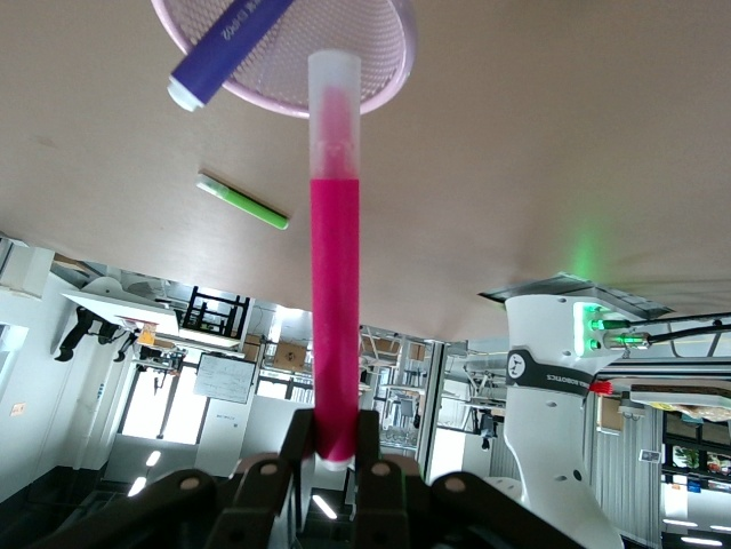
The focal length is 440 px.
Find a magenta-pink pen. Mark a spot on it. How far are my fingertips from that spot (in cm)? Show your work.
Where the fingertips would meet: at (339, 437), depth ~ 16.4 cm
Magenta-pink pen: at (334, 68), depth ~ 12.1 cm
Forward = object depth - fingertip depth = 12.1 - 16.4 = -4.3 cm
Right of the fingertips ~ 0.1 cm
Down from the fingertips ~ -11.7 cm
Distance = sqrt(forward**2 + right**2 + down**2) = sqrt((-4.3)**2 + 0.1**2 + (-11.7)**2) = 12.5 cm
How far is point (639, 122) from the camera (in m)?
0.296
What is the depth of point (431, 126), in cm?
33.9
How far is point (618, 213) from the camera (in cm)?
41.8
